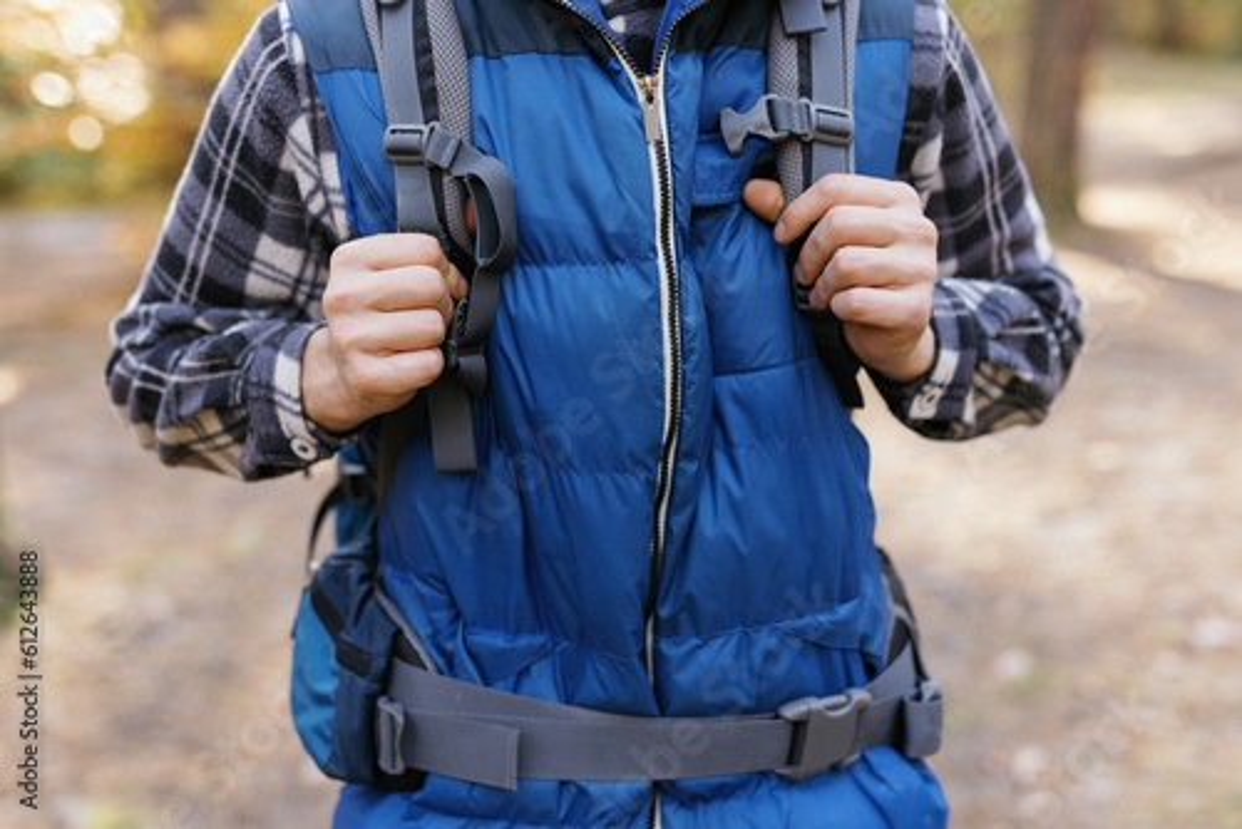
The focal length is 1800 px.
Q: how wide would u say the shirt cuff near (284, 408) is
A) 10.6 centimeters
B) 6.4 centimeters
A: B
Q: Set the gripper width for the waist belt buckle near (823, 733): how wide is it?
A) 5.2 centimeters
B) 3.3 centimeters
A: A
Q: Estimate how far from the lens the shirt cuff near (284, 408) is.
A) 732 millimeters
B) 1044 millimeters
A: B
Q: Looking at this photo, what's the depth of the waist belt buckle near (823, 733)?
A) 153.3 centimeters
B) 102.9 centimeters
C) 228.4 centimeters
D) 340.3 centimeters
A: B
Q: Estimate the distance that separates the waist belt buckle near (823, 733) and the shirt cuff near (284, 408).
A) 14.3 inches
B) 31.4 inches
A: A
